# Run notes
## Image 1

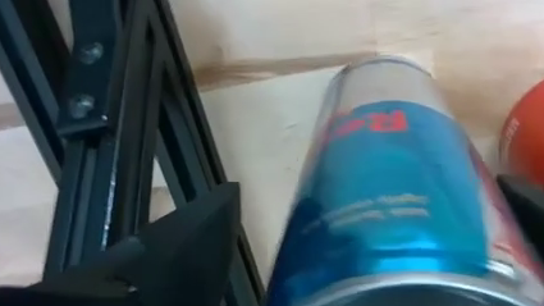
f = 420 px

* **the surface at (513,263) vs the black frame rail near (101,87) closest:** the surface at (513,263)
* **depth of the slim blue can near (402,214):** 66 mm
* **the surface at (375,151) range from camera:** 84 mm
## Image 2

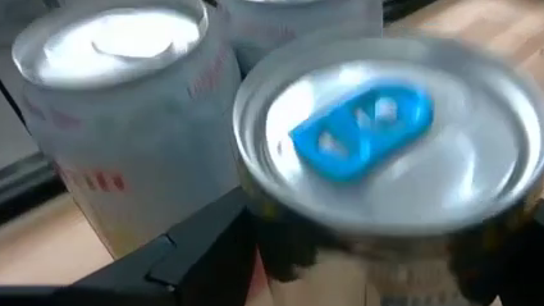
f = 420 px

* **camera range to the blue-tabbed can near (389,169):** 71 mm
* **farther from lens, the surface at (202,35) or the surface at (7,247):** the surface at (7,247)
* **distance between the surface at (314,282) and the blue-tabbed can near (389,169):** 26 mm
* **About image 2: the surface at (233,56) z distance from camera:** 139 mm
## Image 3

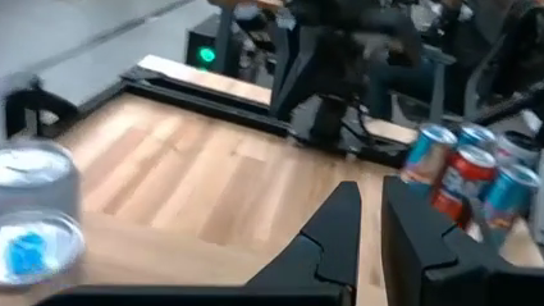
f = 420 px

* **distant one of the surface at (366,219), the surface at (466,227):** the surface at (466,227)
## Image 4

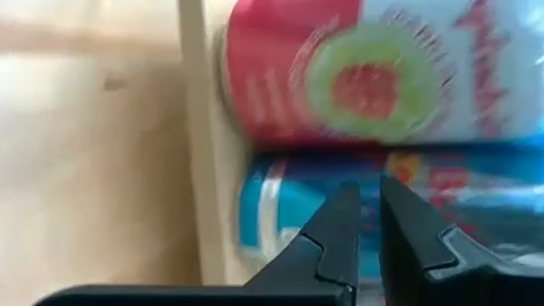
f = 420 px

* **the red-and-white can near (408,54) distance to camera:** 119 mm
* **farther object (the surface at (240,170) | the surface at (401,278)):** the surface at (240,170)
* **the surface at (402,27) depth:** 119 mm
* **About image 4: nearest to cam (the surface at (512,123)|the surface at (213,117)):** the surface at (512,123)
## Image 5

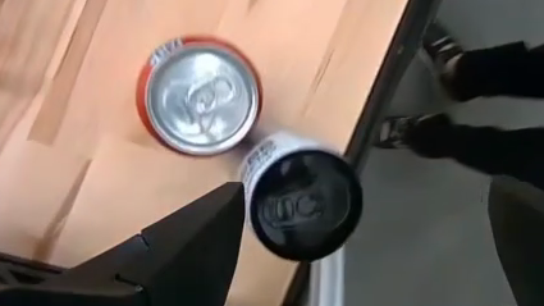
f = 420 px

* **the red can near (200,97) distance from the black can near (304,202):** 72 mm
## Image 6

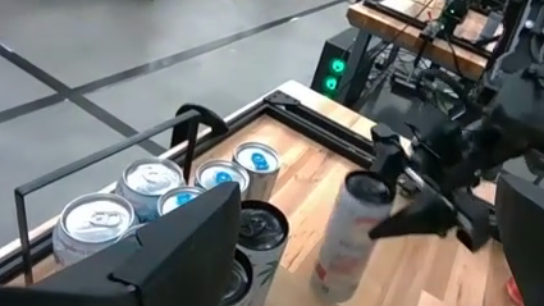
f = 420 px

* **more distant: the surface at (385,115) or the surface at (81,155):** the surface at (385,115)
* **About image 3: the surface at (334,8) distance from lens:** 325 mm
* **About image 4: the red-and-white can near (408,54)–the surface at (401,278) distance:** 71 mm
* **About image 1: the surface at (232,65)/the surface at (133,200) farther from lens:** the surface at (232,65)
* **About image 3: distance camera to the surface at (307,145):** 732 mm
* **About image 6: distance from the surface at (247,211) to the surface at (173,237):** 287 mm
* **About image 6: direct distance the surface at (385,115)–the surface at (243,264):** 2394 mm
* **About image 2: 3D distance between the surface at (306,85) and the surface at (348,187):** 29 mm
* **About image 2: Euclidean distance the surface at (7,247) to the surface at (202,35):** 249 mm
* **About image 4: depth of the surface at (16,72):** 140 mm
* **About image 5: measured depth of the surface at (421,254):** 1303 mm
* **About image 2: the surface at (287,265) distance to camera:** 81 mm
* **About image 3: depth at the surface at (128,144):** 644 mm
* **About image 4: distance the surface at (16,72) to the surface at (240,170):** 80 mm
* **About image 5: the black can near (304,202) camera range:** 197 mm
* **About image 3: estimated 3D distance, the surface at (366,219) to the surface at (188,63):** 2342 mm
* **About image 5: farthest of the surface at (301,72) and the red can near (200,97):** the surface at (301,72)
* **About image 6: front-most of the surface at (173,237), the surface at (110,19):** the surface at (173,237)
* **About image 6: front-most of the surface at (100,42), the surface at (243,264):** the surface at (243,264)
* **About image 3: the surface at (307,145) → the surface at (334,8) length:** 420 mm
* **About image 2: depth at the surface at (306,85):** 89 mm
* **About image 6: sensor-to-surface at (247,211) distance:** 362 mm
